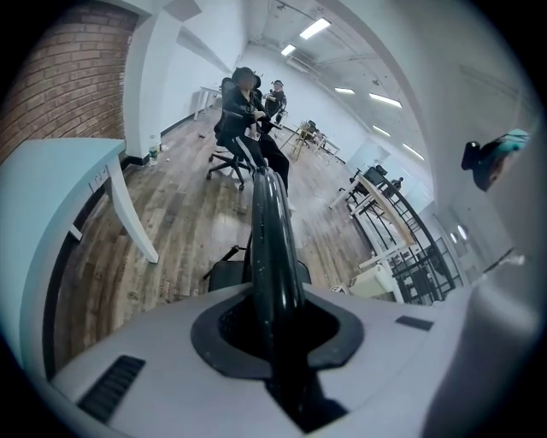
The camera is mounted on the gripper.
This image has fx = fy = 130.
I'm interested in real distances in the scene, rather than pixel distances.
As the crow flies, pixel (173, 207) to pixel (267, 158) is 1.04 metres.
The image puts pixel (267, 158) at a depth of 1.32 metres.
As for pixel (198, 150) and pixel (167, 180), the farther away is pixel (198, 150).
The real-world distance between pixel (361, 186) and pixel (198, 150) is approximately 3.53 metres.
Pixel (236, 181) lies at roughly 1.54 metres from the camera.
